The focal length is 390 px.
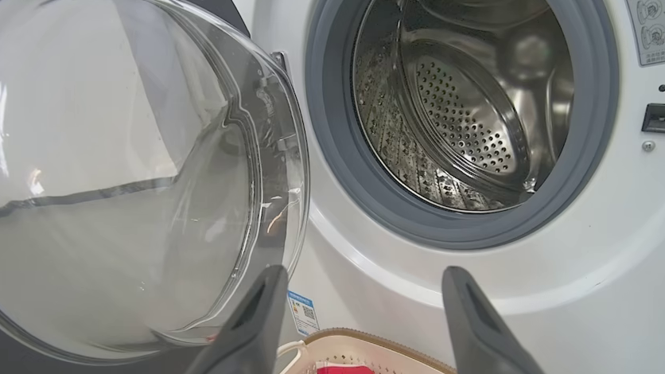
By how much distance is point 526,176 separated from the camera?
687 mm

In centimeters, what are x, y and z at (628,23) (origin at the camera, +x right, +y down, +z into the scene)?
(21.0, -11.6, 27.0)

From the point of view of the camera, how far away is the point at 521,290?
405mm

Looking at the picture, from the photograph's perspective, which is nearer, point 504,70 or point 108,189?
point 108,189

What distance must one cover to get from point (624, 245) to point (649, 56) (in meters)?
0.155

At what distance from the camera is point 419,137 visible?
2.367 ft

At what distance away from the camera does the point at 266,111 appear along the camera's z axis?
0.326 metres

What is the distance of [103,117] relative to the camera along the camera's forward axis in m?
0.238

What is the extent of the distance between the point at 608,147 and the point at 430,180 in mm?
384

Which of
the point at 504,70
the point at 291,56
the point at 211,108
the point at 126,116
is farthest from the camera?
the point at 504,70

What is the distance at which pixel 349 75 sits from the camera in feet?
1.595

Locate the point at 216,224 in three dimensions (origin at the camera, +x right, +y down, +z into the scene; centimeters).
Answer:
(-8.7, 2.9, 29.8)

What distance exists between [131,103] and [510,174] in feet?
2.080

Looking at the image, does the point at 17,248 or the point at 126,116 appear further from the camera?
the point at 126,116

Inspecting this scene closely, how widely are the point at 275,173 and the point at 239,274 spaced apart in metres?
0.090

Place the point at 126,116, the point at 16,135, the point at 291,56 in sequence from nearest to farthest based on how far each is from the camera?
the point at 16,135, the point at 126,116, the point at 291,56

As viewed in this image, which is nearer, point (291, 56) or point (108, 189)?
point (108, 189)

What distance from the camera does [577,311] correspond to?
1.166 feet

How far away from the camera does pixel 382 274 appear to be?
0.519 meters

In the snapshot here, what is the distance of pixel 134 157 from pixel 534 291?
388 mm

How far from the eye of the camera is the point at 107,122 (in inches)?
9.43

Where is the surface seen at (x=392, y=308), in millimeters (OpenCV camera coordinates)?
(82, 167, 527)

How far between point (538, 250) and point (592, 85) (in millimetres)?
165
